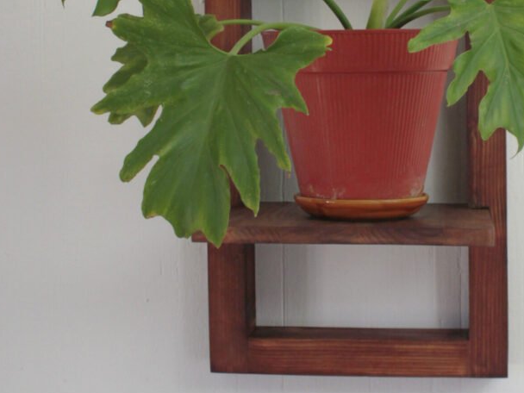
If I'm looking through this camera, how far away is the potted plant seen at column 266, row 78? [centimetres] 90.1 centimetres
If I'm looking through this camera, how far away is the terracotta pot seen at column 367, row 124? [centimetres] 100.9 centimetres
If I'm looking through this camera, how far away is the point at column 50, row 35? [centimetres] 118.4 centimetres
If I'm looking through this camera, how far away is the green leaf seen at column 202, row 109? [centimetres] 90.5 centimetres
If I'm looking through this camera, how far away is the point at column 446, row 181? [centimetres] 115.7 centimetres
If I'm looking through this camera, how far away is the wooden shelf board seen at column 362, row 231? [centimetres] 100.0 centimetres
